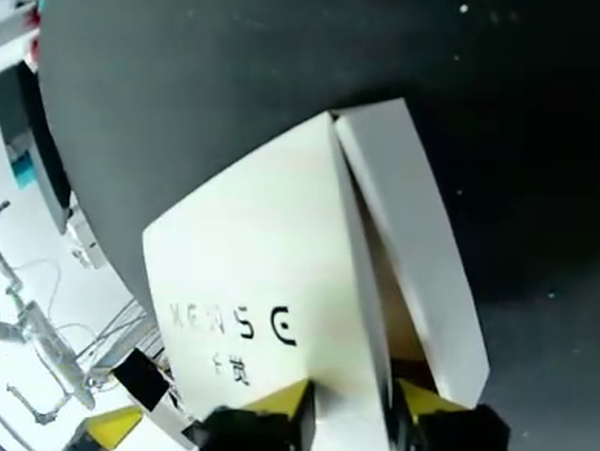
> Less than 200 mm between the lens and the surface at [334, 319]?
Yes.
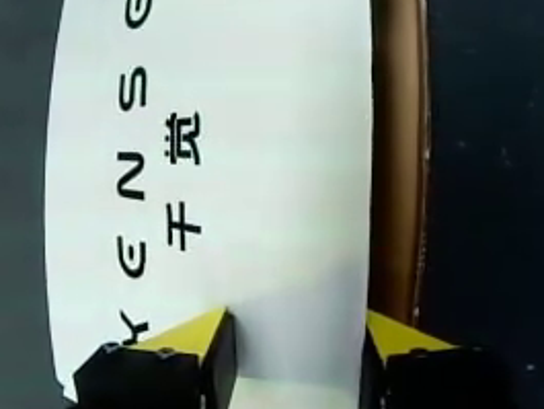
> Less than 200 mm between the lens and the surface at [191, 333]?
Yes.
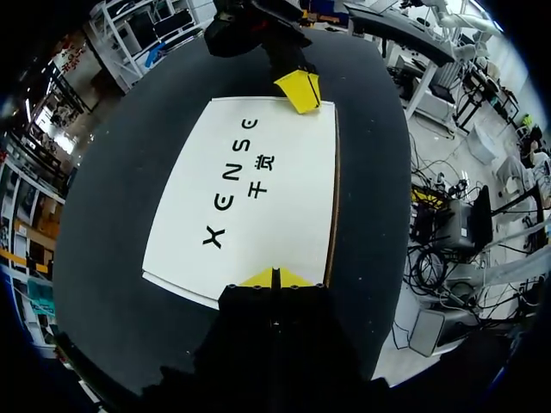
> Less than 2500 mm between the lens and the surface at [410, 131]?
Yes.
